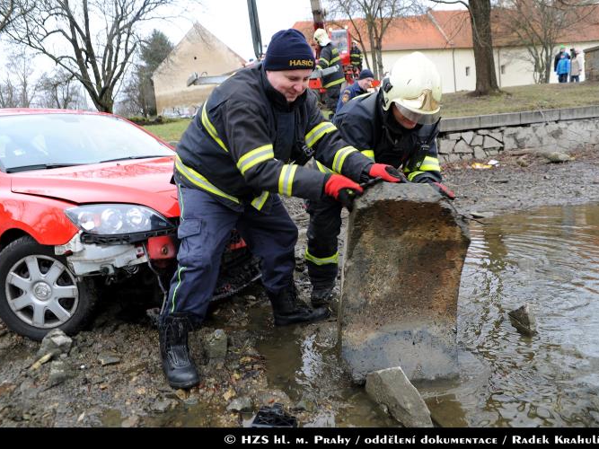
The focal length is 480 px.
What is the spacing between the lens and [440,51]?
126 ft

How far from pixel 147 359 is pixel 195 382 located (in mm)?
444

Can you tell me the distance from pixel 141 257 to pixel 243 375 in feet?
2.86

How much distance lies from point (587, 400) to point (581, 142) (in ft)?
28.9

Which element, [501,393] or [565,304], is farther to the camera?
[565,304]

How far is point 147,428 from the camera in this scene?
2.11 meters

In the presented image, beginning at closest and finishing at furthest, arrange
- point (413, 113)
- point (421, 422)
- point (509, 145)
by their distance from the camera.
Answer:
point (421, 422) < point (413, 113) < point (509, 145)

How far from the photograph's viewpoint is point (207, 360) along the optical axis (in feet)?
8.90

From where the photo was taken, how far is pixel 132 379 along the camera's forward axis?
2.52 meters

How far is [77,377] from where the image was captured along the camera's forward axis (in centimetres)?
253

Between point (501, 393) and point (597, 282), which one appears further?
point (597, 282)

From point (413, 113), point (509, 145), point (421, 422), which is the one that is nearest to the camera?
point (421, 422)

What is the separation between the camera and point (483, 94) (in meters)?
12.5

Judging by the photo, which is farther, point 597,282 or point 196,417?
point 597,282

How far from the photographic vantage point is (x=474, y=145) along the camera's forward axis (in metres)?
9.21

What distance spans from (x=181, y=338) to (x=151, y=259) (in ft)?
1.59

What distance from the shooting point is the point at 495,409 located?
215 centimetres

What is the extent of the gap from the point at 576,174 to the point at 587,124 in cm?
271

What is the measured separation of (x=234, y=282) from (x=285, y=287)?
347 millimetres

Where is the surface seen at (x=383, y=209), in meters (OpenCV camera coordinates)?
(0.43, -0.08, 2.43)

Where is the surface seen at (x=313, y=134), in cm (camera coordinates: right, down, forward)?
(9, -56, 294)

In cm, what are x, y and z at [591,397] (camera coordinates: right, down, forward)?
(132, 78, 217)

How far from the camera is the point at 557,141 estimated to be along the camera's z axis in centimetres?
937
